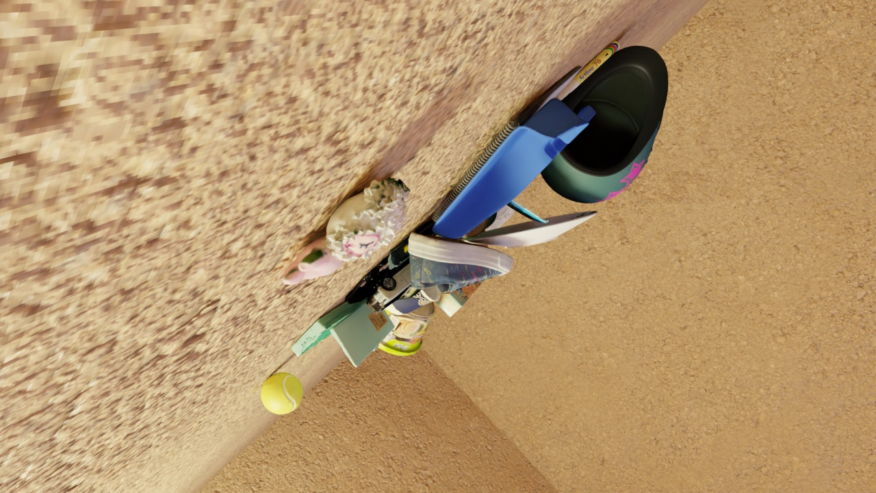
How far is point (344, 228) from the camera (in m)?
0.429
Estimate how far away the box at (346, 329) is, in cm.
96.3
